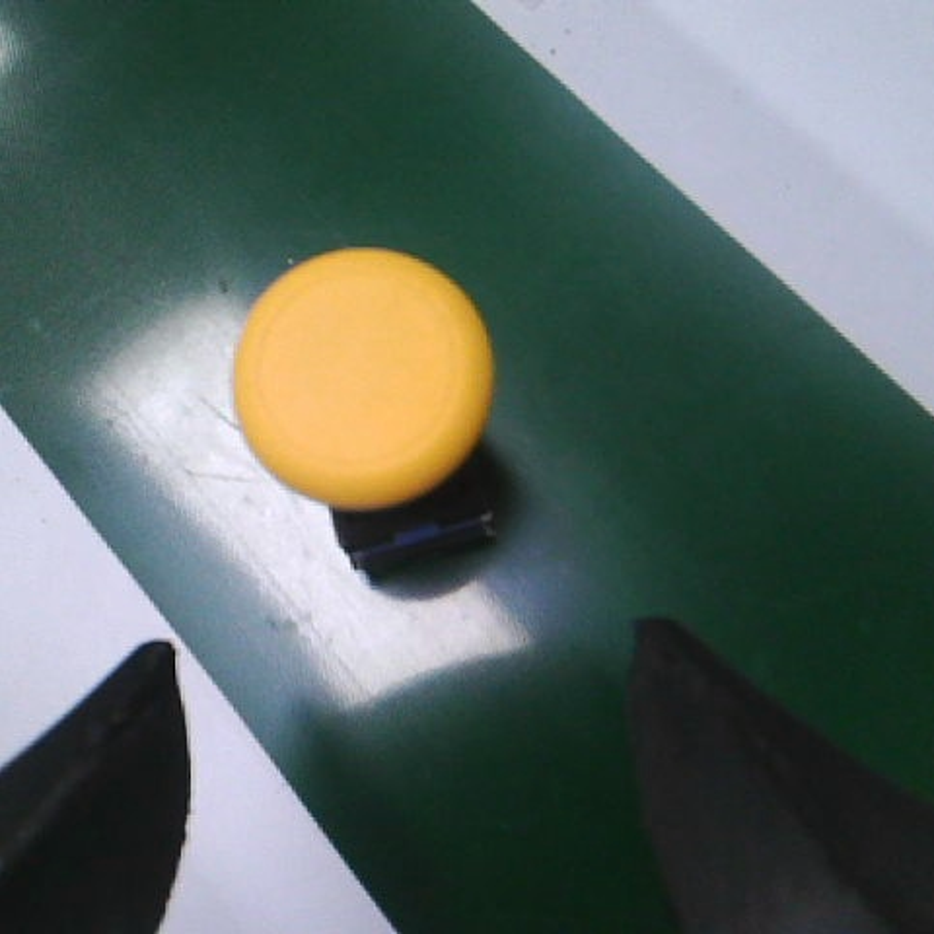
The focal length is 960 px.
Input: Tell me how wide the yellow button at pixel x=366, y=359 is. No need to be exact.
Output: 0.04 metres.
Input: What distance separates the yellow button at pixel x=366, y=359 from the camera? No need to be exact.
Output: 0.13 metres.
